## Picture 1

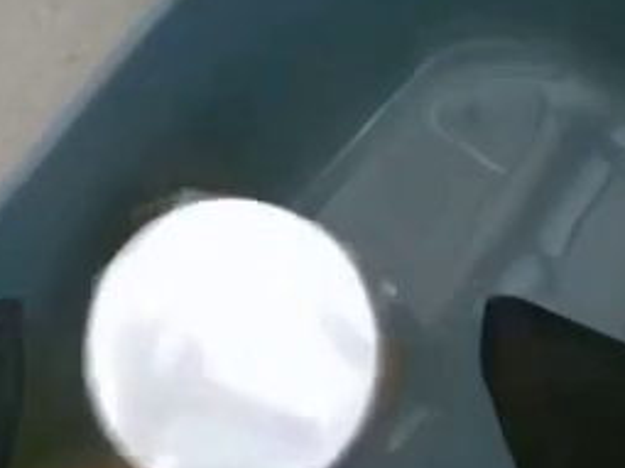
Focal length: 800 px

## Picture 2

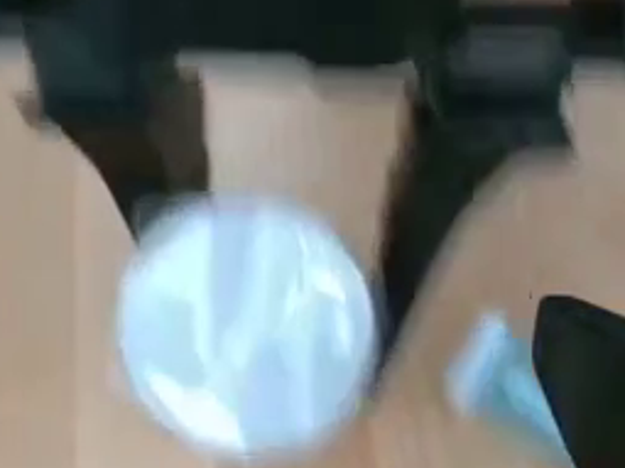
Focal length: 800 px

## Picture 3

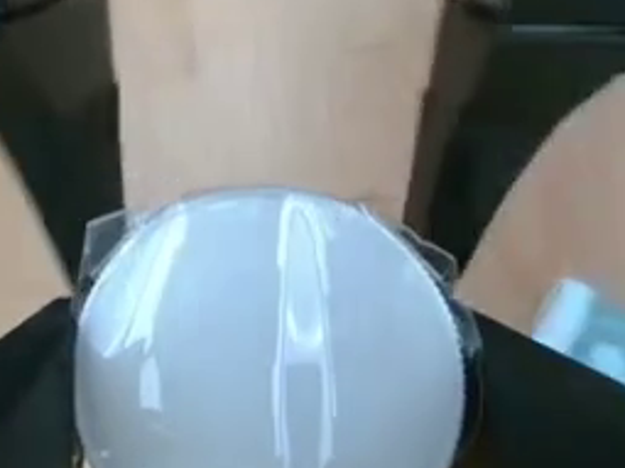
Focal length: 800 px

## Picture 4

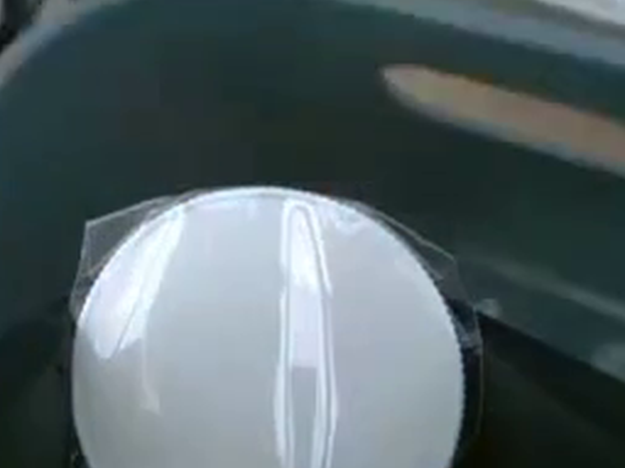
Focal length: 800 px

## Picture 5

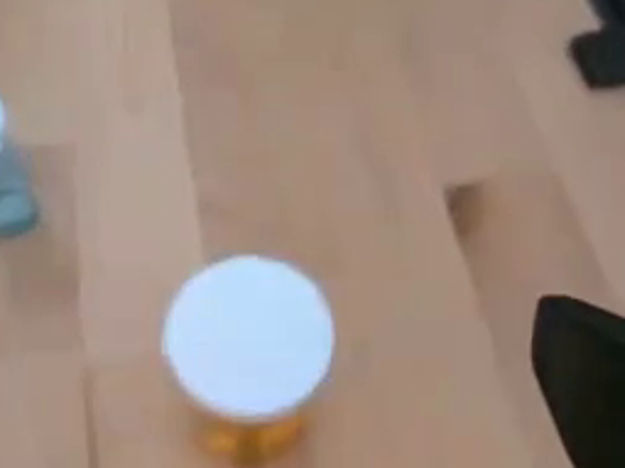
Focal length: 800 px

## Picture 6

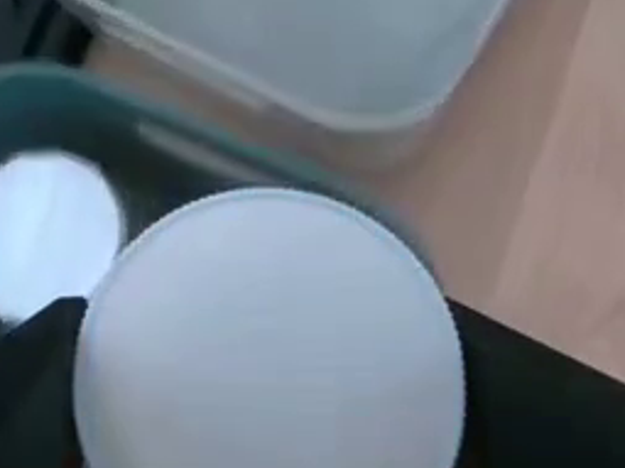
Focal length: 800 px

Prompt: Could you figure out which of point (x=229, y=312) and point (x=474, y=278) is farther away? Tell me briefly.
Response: Point (x=474, y=278) is the more distant one.

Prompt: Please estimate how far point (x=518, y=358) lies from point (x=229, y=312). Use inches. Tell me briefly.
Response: The distance is about 1.3 in.

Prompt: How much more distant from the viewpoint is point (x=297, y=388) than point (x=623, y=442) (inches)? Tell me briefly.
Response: Around 0.8 in deeper.

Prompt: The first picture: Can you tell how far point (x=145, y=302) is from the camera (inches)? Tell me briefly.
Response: The camera is 4.5 in from point (x=145, y=302).

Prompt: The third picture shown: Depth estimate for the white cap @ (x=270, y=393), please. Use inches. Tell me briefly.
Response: Roughly 3.5 in from the viewpoint.

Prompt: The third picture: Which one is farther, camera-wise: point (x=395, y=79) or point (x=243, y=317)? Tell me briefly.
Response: Point (x=395, y=79) is further away.

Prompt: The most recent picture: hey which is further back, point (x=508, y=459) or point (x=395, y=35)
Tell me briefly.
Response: I think point (x=395, y=35).

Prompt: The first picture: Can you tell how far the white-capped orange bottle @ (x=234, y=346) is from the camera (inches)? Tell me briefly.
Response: Around 4.4 in.

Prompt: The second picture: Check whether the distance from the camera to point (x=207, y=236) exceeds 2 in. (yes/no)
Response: yes

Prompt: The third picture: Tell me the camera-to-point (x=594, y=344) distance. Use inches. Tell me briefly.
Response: Somewhere near 7.7 in.

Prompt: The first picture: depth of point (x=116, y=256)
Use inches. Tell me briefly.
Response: That's 4.7 in.

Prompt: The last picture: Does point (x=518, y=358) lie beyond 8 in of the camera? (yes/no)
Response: no

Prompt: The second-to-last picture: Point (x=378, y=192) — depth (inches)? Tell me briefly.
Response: Roughly 12.3 in.

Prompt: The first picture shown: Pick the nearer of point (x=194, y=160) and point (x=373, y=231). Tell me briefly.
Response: Should be point (x=194, y=160).

